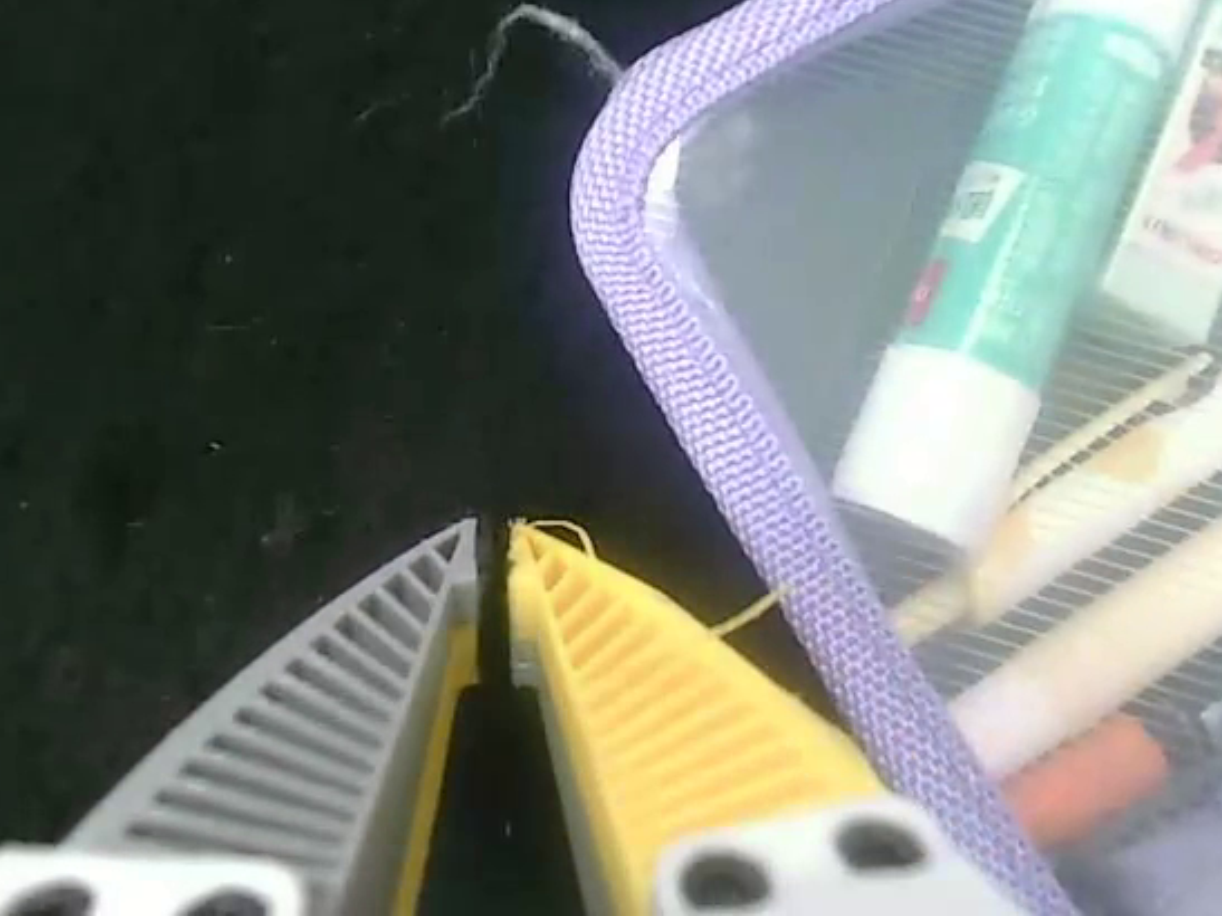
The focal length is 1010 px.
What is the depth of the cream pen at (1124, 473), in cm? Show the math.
Physical span ≈ 1.1 cm
Edges: (1107, 447), (1152, 514)
Span in pixels = √((1152 - 1107)² + (514 - 447)²) = 81 px
Depth = focal length × physical span / span in pixels = 1010 × 1.1 / 81 = 13.7 cm
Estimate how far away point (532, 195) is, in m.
0.139
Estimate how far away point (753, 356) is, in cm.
13.6
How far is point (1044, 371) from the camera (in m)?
0.139
